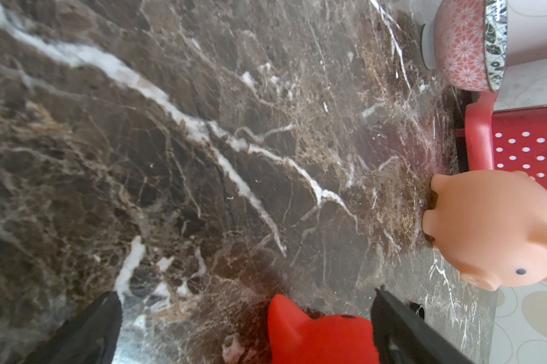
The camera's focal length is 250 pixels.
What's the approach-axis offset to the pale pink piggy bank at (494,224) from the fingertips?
Approx. 0.132 m
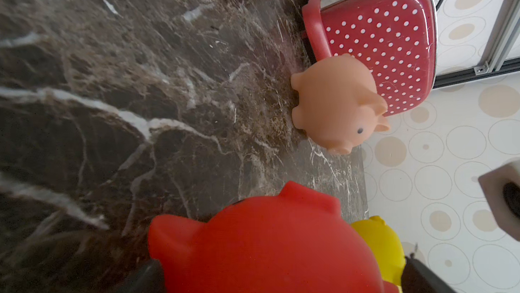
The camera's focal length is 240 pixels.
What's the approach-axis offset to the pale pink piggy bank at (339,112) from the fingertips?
Approx. 0.195 m
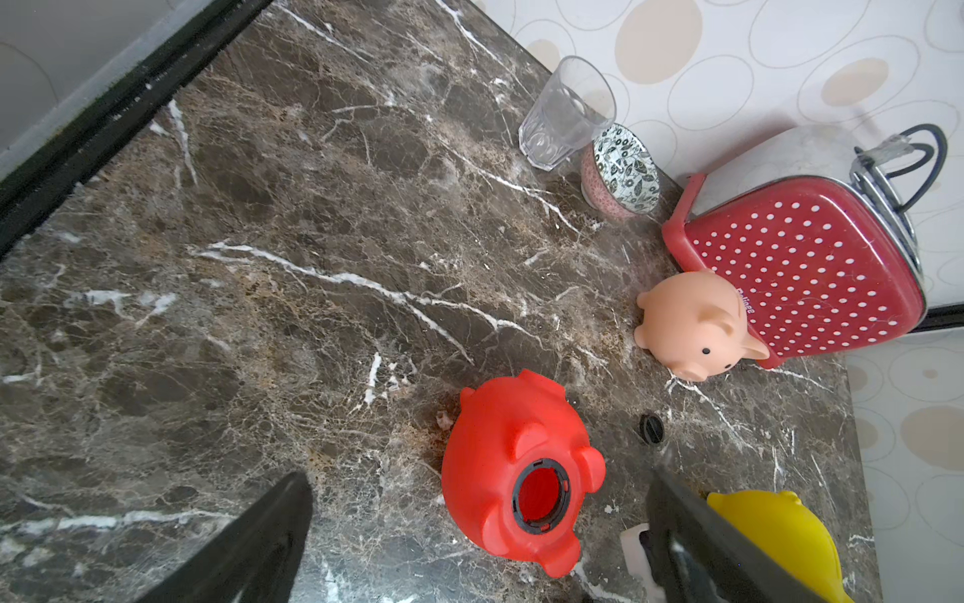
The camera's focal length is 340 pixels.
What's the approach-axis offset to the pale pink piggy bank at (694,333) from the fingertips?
Approx. 0.245 m
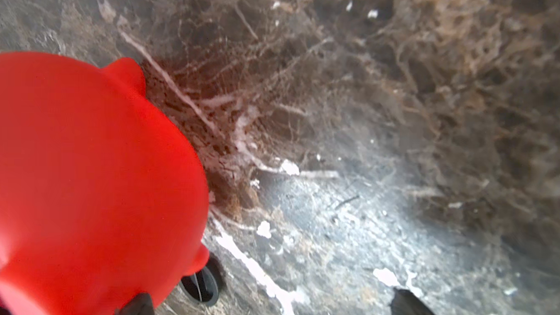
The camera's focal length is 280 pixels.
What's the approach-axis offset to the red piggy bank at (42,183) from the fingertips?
Approx. 0.008 m
